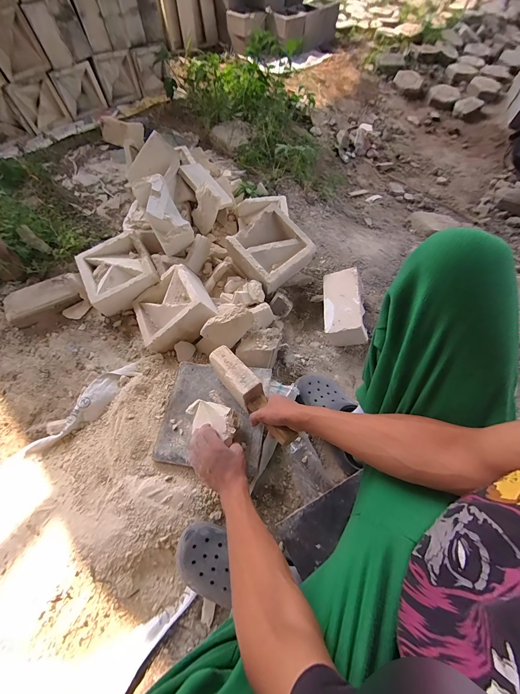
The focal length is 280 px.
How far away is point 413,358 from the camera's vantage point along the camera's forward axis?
37.9 centimetres

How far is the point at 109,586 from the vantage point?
0.527 m

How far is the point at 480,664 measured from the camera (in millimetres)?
189

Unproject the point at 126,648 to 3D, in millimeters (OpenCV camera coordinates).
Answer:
(-247, 556, 511)

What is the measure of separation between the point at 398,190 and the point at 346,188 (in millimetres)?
311

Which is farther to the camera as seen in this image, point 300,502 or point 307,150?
point 307,150

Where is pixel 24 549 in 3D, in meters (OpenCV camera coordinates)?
(-0.484, 0.416, 0.568)

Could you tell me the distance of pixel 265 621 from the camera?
0.259m

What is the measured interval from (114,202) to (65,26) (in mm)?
789

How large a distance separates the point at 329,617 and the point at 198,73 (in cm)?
187.7

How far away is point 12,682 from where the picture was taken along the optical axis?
497 mm

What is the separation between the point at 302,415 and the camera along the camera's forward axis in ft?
1.558

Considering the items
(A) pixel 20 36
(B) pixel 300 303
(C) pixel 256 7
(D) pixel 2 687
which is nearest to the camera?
(D) pixel 2 687

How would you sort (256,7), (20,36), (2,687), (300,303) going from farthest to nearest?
(256,7), (20,36), (300,303), (2,687)

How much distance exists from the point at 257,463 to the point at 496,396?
1.440 feet

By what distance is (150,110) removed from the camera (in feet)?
4.617

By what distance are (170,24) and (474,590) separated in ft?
9.315

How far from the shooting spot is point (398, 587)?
29.1cm

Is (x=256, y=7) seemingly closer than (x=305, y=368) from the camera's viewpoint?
No

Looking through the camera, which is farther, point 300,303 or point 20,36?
point 20,36

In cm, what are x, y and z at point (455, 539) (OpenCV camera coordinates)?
(18.1, 17.8, 25.6)

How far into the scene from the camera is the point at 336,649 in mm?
270

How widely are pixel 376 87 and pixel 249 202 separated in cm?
178.7
